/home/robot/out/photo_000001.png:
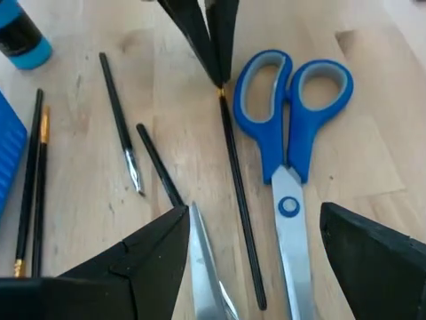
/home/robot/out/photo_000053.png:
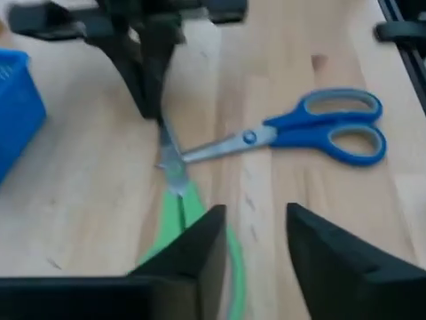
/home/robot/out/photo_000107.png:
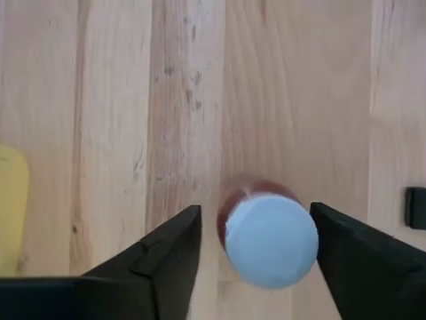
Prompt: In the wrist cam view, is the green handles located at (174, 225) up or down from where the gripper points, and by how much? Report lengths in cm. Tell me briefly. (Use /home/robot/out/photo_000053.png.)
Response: Estimate: 5.6 centimetres down.

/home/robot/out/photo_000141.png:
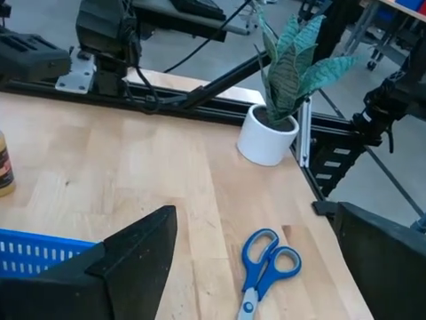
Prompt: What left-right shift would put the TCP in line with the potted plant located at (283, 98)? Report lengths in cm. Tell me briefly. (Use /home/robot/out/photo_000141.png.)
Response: Something like 7.7 centimetres right.

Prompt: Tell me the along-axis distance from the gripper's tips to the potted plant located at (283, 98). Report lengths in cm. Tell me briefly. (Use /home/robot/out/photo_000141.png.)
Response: Around 36.6 centimetres forward.

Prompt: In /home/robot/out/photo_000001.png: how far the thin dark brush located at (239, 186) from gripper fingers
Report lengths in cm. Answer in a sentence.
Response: That's about 5.6 centimetres.

